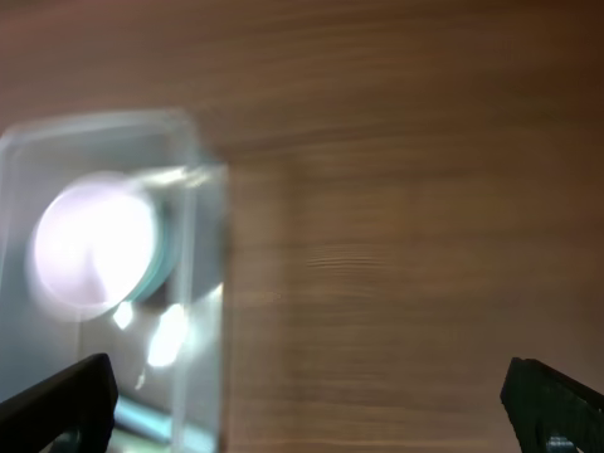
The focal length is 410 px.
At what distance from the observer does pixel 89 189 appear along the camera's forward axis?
367 mm

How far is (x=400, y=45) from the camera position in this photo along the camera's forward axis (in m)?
0.400

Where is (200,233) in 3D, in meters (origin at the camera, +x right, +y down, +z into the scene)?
(-0.099, 0.007, 0.409)

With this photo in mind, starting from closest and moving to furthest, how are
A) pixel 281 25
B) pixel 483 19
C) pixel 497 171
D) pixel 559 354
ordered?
1. pixel 559 354
2. pixel 497 171
3. pixel 483 19
4. pixel 281 25

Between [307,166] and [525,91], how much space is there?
0.213 metres

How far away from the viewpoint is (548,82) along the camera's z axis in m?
0.360

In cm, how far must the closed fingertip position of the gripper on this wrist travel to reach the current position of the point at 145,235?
28.8

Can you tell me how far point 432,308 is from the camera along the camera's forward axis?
346 mm

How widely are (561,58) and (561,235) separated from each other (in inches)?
6.56

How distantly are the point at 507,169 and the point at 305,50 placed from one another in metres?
0.233

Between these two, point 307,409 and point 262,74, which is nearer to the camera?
point 307,409

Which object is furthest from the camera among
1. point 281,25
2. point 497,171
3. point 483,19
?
point 281,25

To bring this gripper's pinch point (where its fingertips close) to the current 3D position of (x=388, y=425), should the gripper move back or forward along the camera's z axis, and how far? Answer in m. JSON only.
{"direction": "forward", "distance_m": 0.242}

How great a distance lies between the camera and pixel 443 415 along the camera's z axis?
1.079 feet

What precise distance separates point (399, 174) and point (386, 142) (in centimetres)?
3.4

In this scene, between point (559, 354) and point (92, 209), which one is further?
point (92, 209)

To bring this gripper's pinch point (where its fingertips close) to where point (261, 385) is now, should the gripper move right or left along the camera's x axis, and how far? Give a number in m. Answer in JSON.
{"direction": "left", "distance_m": 0.041}

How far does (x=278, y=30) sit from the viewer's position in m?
0.434

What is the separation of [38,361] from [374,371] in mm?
338

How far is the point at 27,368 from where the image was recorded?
0.425m

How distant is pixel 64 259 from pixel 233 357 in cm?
17.0

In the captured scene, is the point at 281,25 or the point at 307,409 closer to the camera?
the point at 307,409

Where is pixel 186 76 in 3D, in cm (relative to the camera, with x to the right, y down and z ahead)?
(-12.5, -16.4, 44.8)

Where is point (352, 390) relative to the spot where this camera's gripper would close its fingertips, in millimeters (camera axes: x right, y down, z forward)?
(40, 107, 254)

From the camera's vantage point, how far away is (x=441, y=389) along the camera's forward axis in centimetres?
33.3

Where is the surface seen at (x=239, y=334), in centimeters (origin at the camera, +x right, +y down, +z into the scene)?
(-5.7, 10.0, 38.1)

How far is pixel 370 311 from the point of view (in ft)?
1.174
